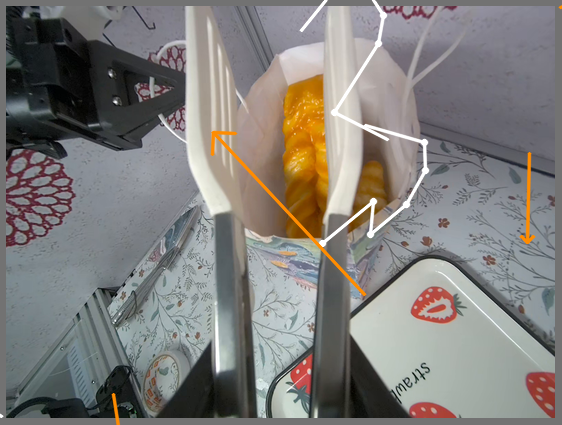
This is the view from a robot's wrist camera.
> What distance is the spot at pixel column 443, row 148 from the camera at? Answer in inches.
about 16.6 inches
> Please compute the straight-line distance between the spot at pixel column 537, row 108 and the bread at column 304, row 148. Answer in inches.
about 14.4 inches
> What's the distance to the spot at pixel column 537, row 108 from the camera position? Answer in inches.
about 13.3 inches
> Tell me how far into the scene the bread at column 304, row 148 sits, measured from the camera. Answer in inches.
about 11.2 inches
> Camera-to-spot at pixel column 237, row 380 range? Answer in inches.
about 2.5 inches
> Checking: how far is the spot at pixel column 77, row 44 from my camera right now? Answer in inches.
about 6.6 inches
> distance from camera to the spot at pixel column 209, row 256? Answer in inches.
about 20.7 inches
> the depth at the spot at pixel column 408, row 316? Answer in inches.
about 13.4 inches
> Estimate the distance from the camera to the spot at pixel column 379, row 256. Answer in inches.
about 15.5 inches
